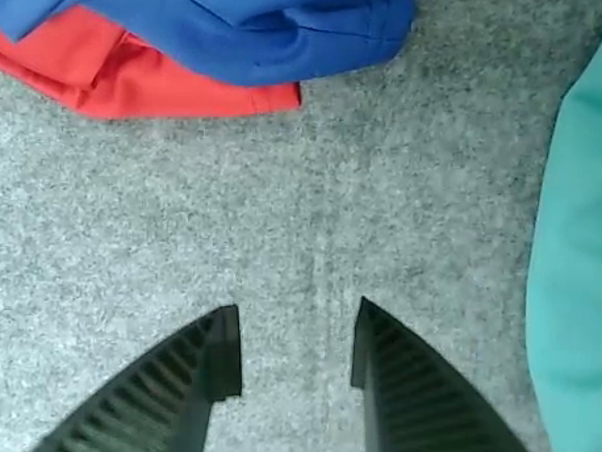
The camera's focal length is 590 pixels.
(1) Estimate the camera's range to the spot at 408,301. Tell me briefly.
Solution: Somewhere near 9.6 in.
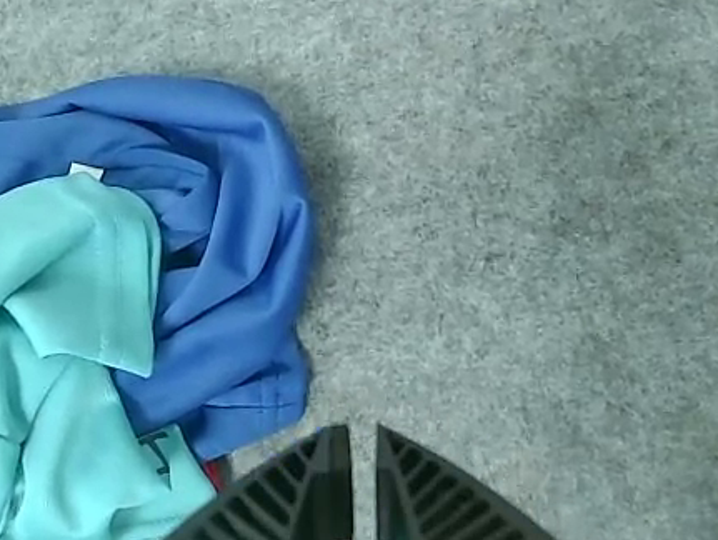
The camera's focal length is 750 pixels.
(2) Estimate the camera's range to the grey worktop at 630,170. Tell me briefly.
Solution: Somewhere near 11.2 in.
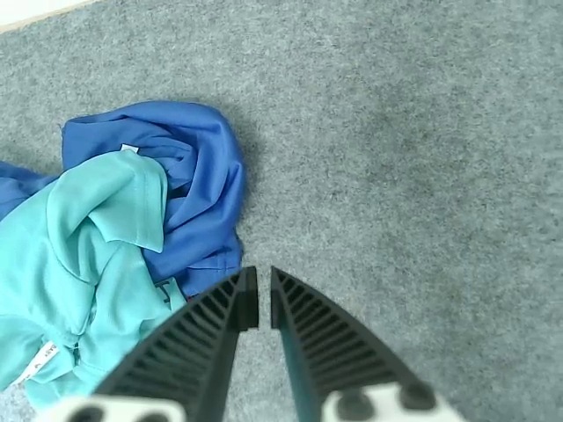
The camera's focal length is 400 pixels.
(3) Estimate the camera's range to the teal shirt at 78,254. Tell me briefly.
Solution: Somewhere near 9.4 in.
